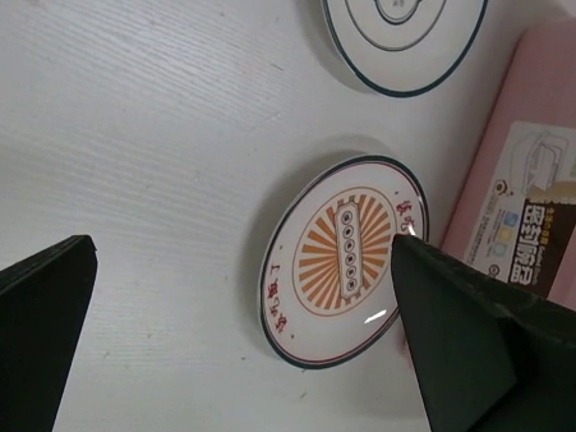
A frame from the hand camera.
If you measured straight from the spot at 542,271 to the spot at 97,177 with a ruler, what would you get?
Approx. 34.3 centimetres.
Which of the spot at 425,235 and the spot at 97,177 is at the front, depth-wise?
The spot at 97,177.
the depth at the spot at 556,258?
Approx. 40.2 centimetres.
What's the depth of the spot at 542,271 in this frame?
Approx. 40.9 centimetres.
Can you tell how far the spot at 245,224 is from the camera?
Approx. 34.5 centimetres.
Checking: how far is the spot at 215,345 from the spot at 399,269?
Approx. 24.4 centimetres.
